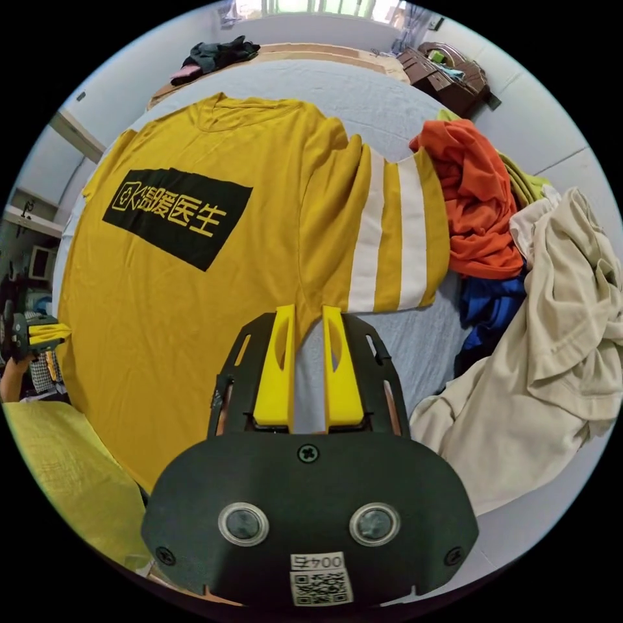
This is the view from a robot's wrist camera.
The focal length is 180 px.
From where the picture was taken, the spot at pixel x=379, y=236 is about 226 millimetres away.
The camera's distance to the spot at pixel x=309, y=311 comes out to 223 millimetres.
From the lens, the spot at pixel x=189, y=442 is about 211 millimetres away.
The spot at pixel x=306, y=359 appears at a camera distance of 226 millimetres.
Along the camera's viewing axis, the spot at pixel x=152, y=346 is 210 millimetres out.
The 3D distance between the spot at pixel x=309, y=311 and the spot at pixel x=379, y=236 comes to 142 millimetres.
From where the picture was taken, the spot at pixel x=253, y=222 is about 216 millimetres away.
